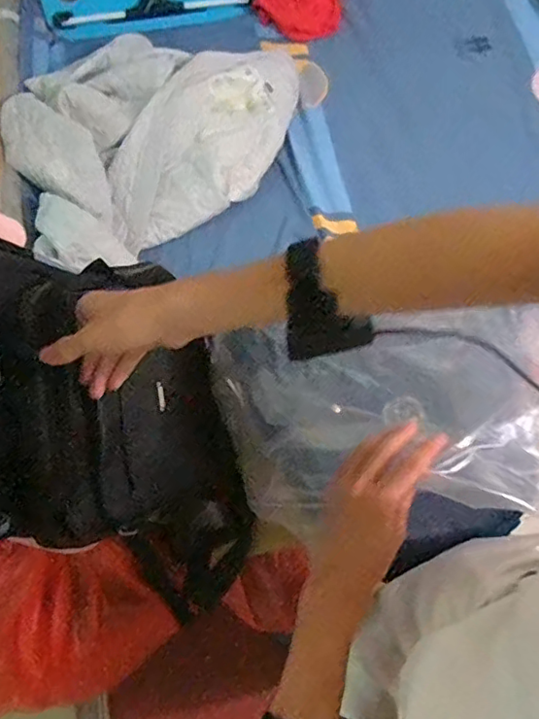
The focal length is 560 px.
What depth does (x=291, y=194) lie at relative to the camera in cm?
139.3

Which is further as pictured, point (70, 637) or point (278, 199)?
point (278, 199)

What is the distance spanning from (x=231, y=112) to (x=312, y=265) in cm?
107.1

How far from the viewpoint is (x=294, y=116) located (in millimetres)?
1491

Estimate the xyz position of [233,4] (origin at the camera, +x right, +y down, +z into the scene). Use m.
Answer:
(-0.106, -0.987, 1.627)

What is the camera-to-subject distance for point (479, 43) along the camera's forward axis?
1.683 metres

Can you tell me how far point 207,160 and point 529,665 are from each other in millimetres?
1203

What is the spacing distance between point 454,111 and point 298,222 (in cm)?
76.2

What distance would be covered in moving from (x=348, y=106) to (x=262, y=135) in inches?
20.20

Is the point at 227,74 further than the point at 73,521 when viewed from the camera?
Yes

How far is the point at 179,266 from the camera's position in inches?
51.72

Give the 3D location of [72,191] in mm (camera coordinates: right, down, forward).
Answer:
(-446, -374, 1260)

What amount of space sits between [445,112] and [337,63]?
0.357 meters

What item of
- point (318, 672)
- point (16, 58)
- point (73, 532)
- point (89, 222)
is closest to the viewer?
point (318, 672)

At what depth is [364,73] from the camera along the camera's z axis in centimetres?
174.0

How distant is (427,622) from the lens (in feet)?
1.607

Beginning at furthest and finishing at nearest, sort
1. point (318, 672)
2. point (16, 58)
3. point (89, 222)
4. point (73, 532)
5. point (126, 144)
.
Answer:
point (16, 58)
point (126, 144)
point (89, 222)
point (73, 532)
point (318, 672)

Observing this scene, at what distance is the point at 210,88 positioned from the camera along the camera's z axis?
1.315m

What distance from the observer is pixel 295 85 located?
1497 millimetres

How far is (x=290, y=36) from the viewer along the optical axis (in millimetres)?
1676

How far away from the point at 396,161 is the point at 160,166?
852 millimetres

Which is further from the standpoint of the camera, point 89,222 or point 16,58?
point 16,58

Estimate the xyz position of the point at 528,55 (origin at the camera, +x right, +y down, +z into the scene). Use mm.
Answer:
(722, -848, 1686)
